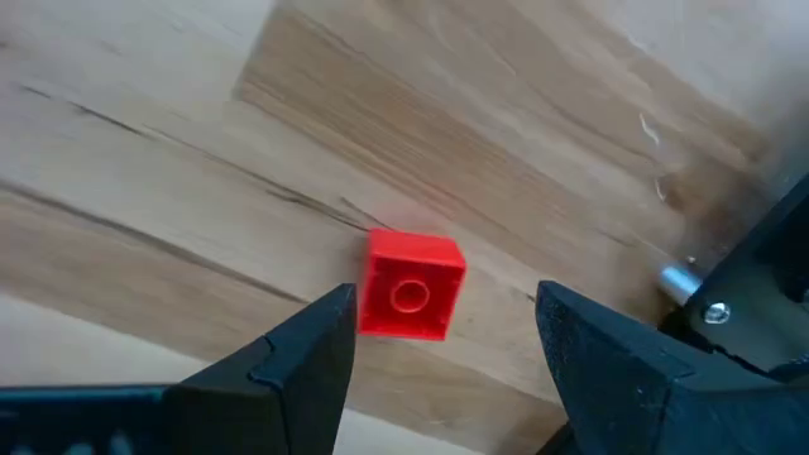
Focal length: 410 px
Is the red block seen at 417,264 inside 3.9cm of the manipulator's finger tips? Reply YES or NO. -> YES
